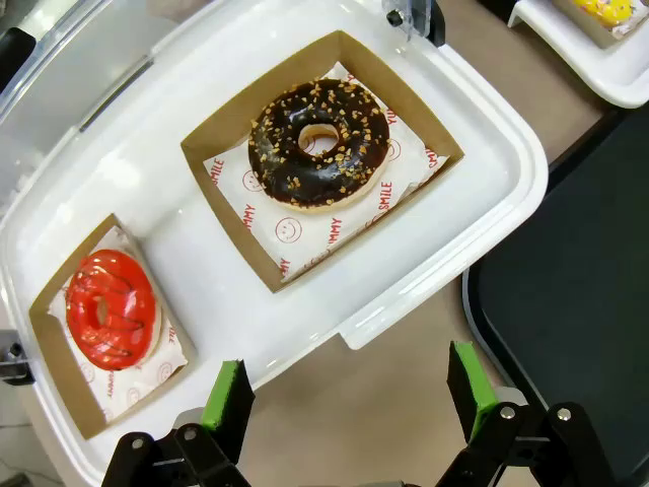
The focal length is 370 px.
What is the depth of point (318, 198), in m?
0.215
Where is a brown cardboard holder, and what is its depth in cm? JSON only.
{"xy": [224, 131], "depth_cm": 24.9}
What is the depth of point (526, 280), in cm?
22.1
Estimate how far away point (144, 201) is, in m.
0.274
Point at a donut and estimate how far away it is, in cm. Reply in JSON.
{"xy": [305, 182], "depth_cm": 21.3}
